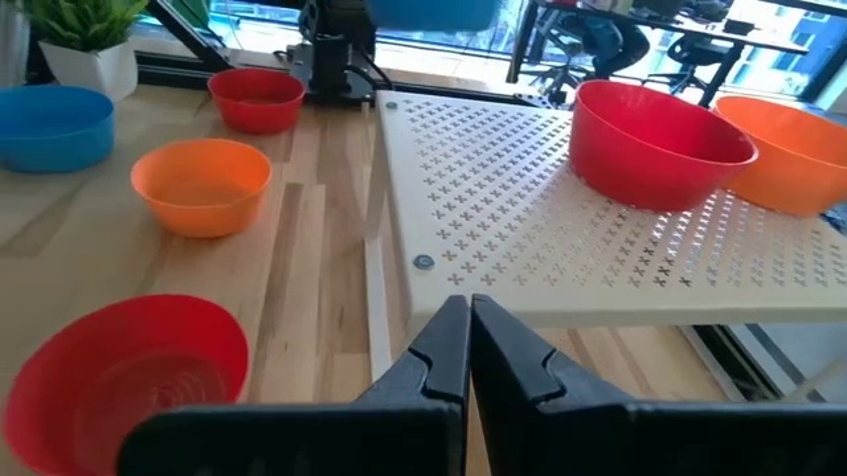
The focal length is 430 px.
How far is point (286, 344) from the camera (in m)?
0.33
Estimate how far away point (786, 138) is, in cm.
34.3
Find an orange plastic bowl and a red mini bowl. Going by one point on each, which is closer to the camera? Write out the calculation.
Orange plastic bowl: at (201, 177), depth ≈ 43.8 cm
Red mini bowl: at (657, 151), depth ≈ 23.5 cm
Depths: 23.5 < 43.8
Closer: red mini bowl
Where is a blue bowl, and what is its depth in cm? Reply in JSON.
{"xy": [57, 118], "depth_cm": 46.5}
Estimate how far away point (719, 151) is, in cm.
29.2
